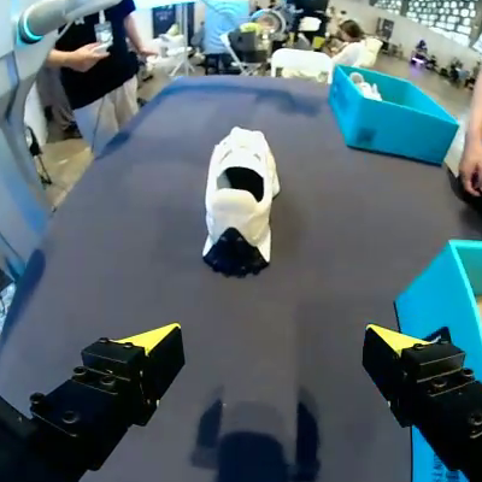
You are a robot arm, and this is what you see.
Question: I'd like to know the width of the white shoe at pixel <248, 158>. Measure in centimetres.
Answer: 7.9 centimetres

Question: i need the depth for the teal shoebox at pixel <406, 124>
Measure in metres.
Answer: 0.516 metres.

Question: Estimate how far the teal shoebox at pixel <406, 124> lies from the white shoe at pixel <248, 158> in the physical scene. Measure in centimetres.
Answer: My estimate is 43.7 centimetres.

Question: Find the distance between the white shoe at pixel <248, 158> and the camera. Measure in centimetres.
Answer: Roughly 32.8 centimetres.

